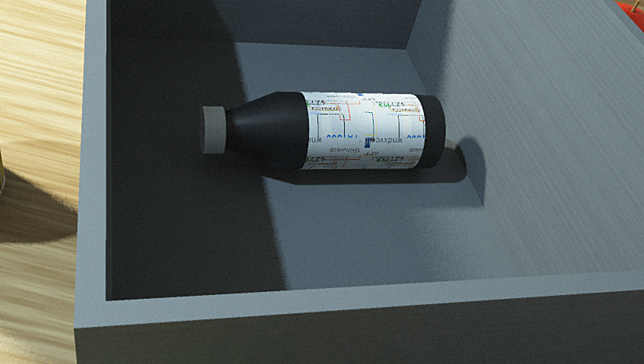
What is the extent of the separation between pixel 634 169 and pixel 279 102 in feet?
0.68

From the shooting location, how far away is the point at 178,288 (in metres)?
0.38

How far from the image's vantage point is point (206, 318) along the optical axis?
0.586ft

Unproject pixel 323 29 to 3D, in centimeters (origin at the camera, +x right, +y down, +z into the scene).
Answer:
(0.1, -12.6, 57.2)

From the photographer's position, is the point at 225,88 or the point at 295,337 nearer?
the point at 295,337

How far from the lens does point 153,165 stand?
447 mm

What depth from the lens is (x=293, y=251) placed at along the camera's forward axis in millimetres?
419

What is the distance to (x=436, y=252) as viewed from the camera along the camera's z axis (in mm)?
441

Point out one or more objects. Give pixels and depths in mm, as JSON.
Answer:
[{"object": "bottle", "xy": [329, 130], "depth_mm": 439}]

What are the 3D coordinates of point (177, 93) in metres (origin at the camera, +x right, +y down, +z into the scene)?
(-0.105, -0.064, 0.503)

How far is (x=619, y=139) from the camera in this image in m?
0.35

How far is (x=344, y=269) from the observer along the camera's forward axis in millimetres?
417

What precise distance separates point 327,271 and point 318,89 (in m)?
0.18

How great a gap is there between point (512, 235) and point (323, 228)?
0.397 ft

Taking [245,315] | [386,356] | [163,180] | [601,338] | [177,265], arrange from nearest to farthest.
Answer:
[245,315]
[386,356]
[601,338]
[177,265]
[163,180]

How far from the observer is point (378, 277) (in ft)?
1.37

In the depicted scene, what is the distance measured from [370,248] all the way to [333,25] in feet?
0.72

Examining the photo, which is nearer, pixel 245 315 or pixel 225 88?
pixel 245 315
